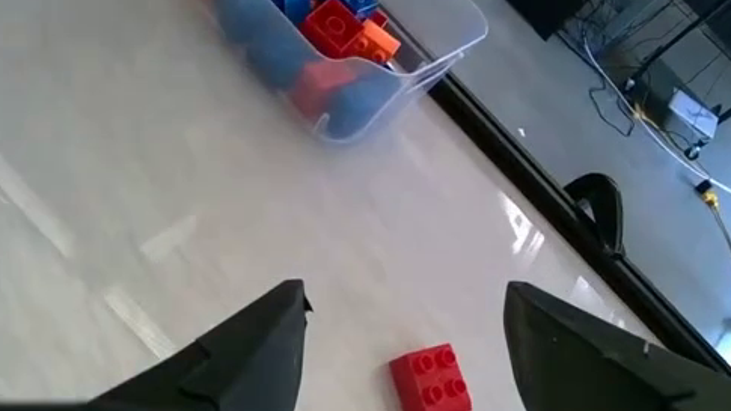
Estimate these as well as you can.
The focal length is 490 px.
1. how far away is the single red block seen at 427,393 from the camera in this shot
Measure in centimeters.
Its depth is about 25.5 centimeters.
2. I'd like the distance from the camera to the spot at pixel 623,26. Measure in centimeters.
About 277.4 centimeters.
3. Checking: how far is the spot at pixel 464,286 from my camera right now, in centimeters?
It's 33.4 centimeters away.
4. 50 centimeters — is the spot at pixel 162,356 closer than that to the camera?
yes
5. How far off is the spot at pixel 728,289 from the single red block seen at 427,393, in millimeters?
Close to 2654 millimeters.
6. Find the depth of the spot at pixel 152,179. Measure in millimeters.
That's 266 millimeters.
